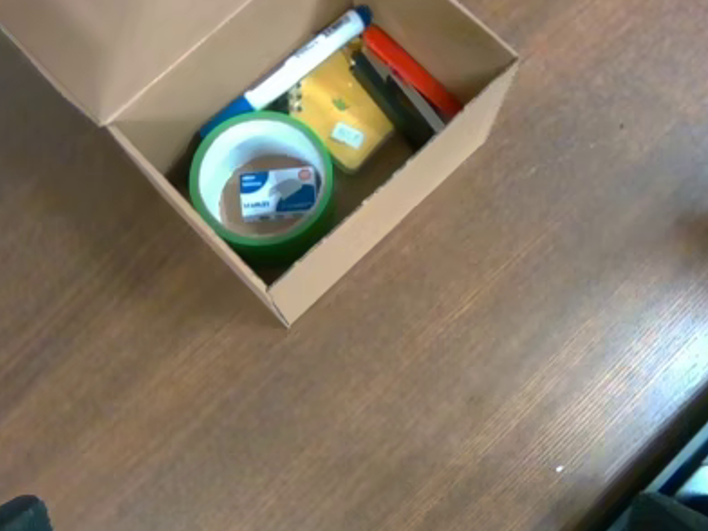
To come in line with the gripper, the tape roll seen at x=262, y=134 has to travel across the image to the right.
To get the marker seen at x=354, y=20 to the position of the tape roll seen at x=262, y=134, move it in camera terms 6 cm to the left, 8 cm down and 0 cm back.
